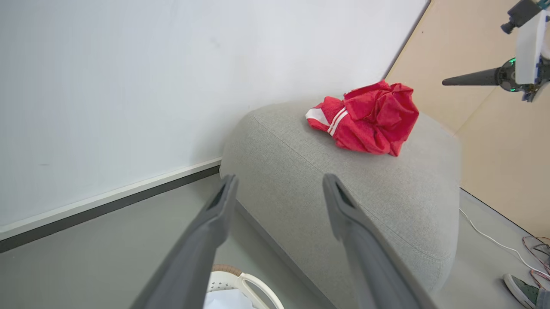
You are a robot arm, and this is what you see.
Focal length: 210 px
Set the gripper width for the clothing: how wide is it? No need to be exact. 137 mm wide.
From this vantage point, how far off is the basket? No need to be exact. Maybe 391 mm.
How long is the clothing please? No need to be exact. Around 213 mm long.
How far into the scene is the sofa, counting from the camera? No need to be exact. Roughly 389 mm from the viewpoint.
